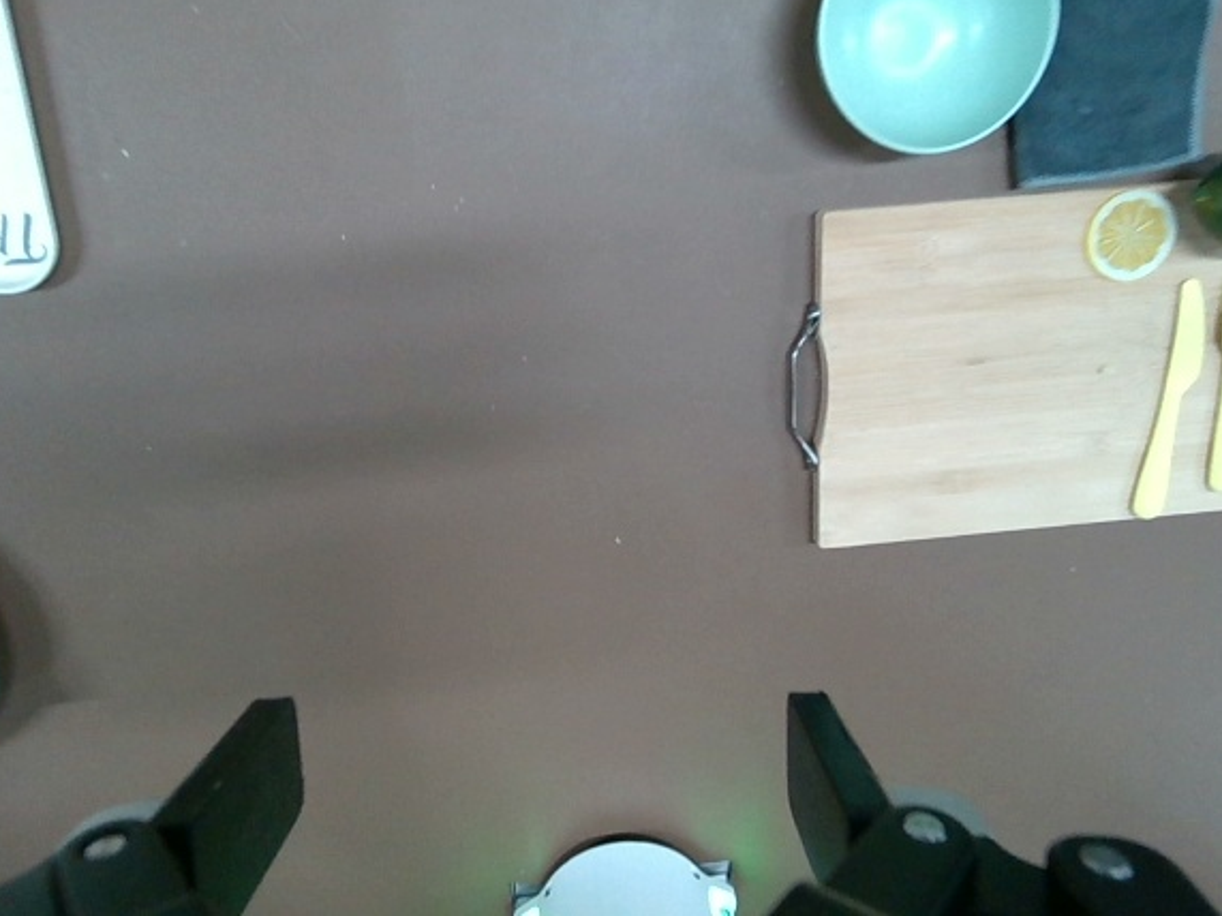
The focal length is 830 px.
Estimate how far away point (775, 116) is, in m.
0.506
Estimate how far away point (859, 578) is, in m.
0.606
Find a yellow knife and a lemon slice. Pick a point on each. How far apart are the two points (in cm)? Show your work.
Yellow knife: at (1188, 339), depth ≈ 55.2 cm
Lemon slice: at (1133, 232), depth ≈ 52.6 cm
Difference across the image ≈ 8.6 cm
Depth difference = 55.2 - 52.6 = 2.6 cm
Straight-line distance = √(difference across the image² + depth difference²) = √(8.6² + 2.6²) = 9.0 cm
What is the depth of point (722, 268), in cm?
53.2
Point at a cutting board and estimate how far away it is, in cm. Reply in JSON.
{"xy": [994, 371], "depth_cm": 55.3}
